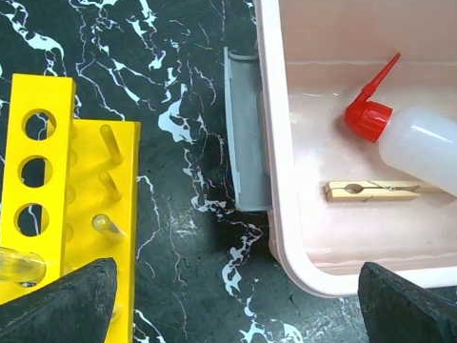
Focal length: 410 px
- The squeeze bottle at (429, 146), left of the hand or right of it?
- right
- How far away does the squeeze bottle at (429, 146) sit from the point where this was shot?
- around 35.5cm
